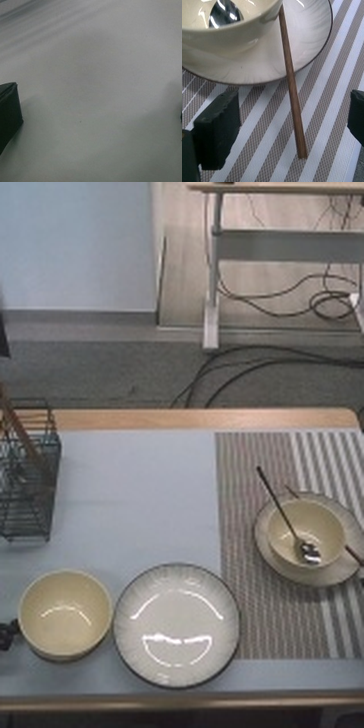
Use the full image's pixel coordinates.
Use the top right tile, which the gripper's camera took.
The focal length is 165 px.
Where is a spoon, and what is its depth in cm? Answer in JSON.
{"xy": [226, 11], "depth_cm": 15.4}
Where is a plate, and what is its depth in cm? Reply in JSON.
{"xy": [213, 64], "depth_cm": 16.9}
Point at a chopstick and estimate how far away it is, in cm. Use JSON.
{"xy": [291, 81], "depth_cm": 14.0}
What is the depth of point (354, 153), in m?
0.15
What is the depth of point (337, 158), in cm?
15.2
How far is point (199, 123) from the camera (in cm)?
6.4
